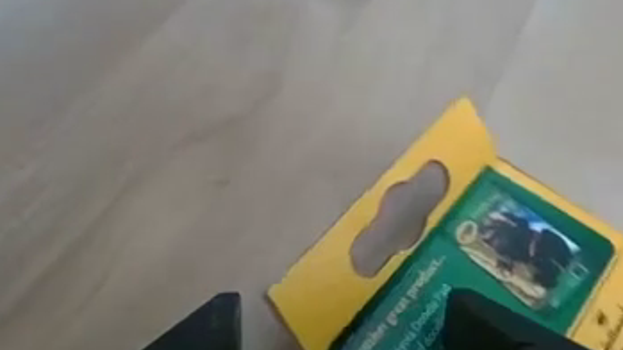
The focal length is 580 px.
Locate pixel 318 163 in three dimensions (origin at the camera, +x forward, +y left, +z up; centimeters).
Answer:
(13.2, -0.1, 0.2)

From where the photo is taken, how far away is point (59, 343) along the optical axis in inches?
4.01

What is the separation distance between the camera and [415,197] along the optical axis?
0.374 ft

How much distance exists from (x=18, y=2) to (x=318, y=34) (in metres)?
0.079

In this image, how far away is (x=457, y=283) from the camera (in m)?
0.107

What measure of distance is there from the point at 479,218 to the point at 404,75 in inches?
1.97

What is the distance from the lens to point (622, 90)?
0.156 metres

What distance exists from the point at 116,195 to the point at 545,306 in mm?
88

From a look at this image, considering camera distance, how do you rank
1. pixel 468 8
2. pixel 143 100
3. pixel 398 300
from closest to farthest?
1. pixel 398 300
2. pixel 143 100
3. pixel 468 8

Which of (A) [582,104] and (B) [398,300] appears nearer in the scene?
(B) [398,300]

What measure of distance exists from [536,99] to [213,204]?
0.087 metres

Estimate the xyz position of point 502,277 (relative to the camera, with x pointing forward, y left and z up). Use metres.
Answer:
(0.109, -0.036, -0.019)

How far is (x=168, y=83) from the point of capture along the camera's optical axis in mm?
140

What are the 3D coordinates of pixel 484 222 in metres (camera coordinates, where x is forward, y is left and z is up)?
(0.115, -0.034, -0.009)

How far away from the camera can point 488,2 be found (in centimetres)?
17.2

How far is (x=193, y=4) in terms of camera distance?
15.8 cm

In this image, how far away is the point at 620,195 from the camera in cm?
13.6

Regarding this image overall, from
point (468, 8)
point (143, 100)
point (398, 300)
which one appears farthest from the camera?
point (468, 8)

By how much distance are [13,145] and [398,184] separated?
0.276ft

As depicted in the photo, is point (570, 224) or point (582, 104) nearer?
point (570, 224)

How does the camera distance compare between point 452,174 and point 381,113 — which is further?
point 381,113

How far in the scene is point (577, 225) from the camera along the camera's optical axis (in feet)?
0.385

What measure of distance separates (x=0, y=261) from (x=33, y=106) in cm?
4.0
